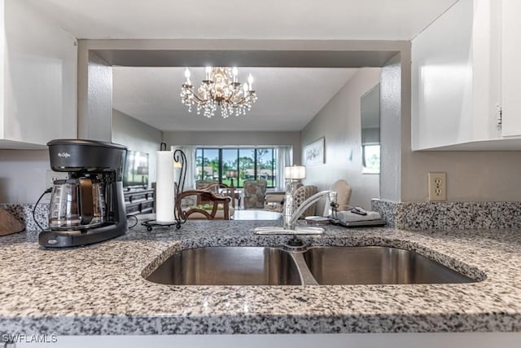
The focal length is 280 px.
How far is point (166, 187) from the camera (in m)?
1.250
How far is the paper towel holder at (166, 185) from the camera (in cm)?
131.3
